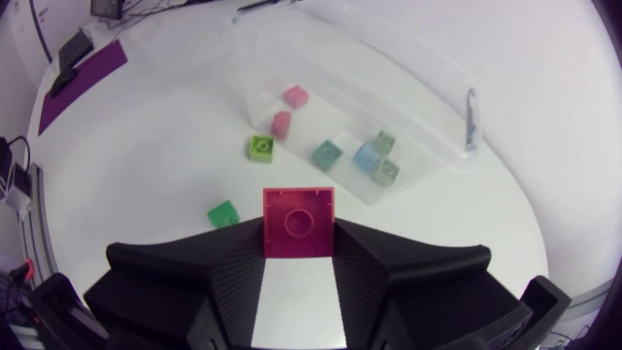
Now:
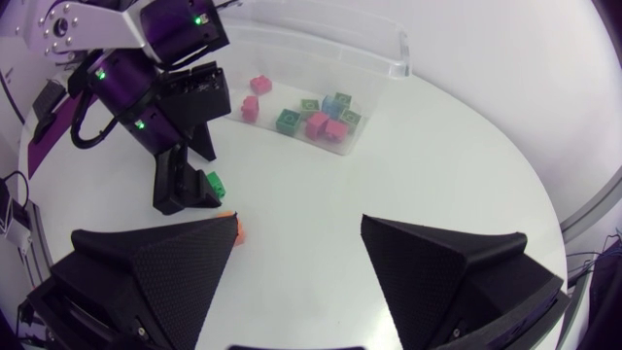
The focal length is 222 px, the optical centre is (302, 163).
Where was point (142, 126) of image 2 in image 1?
moved
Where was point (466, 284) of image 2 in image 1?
on the gripper
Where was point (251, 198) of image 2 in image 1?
hidden
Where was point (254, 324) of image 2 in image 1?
out of view
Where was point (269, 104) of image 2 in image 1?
[304, 133]
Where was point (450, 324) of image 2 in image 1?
on the gripper
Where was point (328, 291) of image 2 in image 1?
[316, 338]
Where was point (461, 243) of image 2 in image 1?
on the gripper
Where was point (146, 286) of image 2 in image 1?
on the gripper
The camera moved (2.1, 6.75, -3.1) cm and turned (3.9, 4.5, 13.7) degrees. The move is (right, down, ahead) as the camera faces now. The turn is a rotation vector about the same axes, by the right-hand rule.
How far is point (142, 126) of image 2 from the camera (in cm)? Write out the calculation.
Match in image 1: it moved, so can't triangulate
Depth by eye ≈ 15.2 cm
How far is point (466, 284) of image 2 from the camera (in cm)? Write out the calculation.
Match in image 1: it moves with the camera, so can't triangulate
Depth by eye ≈ 3.6 cm
